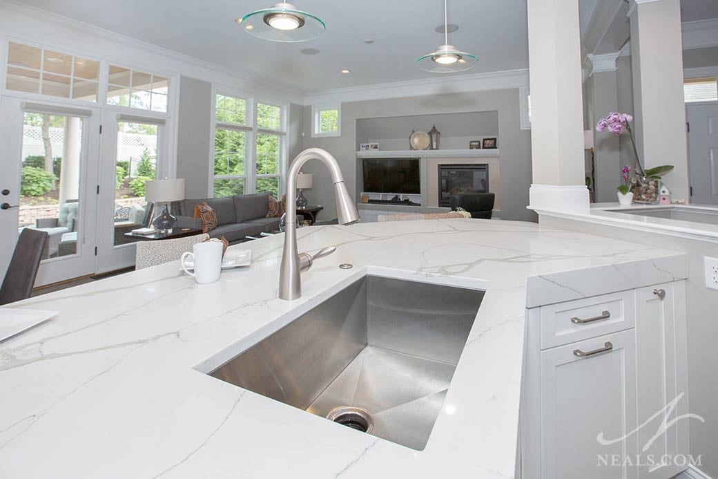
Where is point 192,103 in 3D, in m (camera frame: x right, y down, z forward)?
(-2.46, -2.02, 5.44)

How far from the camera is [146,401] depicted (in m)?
0.52

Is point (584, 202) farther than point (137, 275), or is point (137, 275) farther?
point (584, 202)

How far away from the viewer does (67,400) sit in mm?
521

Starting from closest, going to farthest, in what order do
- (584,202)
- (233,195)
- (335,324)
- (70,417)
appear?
(70,417) < (335,324) < (584,202) < (233,195)

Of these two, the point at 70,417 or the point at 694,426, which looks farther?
the point at 694,426

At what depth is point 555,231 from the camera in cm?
202

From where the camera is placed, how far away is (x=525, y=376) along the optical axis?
0.84m

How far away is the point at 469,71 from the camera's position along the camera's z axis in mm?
5895

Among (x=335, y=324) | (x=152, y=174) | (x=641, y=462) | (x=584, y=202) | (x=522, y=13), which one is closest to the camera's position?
(x=335, y=324)

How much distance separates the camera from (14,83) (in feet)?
12.2

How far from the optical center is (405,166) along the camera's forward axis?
7234 millimetres

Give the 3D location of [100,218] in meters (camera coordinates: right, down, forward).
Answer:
(-3.18, -0.26, 4.51)

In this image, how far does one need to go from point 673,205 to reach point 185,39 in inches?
211

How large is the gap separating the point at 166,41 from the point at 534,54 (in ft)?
14.6

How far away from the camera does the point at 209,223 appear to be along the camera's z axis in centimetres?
502

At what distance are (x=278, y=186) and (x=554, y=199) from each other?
5901 millimetres

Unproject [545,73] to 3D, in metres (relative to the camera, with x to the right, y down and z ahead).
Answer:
(1.14, -1.01, 2.24)

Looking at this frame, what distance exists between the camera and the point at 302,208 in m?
6.85

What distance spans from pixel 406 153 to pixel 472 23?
319cm

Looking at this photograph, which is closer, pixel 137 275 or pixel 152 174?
pixel 137 275

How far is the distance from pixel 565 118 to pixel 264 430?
2.39 metres

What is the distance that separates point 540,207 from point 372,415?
1.90 m
